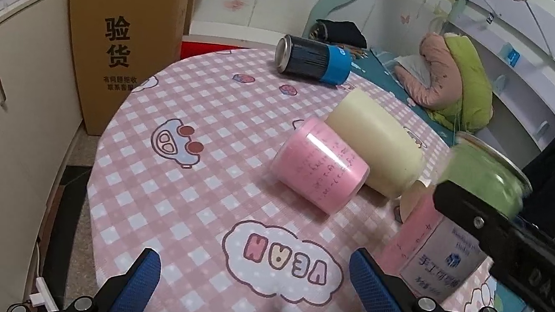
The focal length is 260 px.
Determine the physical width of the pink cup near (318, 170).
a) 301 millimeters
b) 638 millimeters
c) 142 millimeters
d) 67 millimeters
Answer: d
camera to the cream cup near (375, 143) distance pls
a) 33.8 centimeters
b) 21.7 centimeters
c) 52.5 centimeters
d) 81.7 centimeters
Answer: b
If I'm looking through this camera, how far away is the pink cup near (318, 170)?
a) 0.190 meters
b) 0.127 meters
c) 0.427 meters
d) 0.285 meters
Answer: a
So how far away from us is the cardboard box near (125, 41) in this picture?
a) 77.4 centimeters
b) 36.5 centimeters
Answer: a
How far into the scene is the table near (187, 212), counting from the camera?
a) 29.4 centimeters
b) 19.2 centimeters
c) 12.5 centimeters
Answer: b
